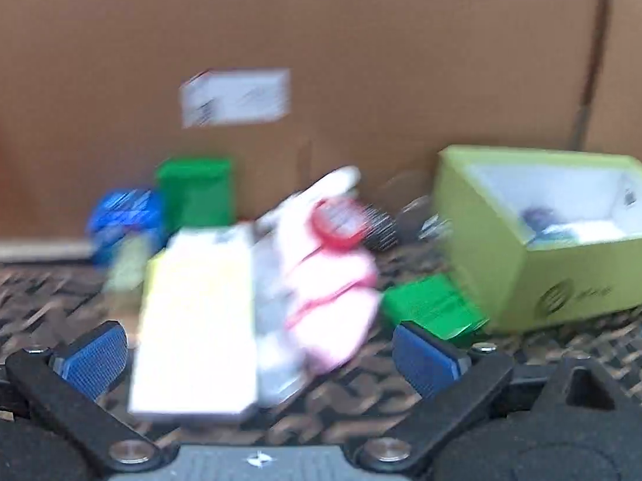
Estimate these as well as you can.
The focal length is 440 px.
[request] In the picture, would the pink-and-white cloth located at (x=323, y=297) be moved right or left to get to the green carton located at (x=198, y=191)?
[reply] Left
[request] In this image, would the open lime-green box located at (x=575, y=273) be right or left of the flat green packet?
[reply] Right
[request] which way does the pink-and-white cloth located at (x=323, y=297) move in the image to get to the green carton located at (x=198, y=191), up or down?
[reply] Up
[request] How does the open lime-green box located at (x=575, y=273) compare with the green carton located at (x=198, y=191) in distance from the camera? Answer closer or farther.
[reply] Closer
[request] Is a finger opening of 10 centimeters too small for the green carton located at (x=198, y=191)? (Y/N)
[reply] N
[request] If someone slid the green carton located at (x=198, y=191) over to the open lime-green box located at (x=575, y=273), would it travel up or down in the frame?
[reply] Down
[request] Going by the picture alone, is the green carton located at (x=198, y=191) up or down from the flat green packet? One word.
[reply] Up
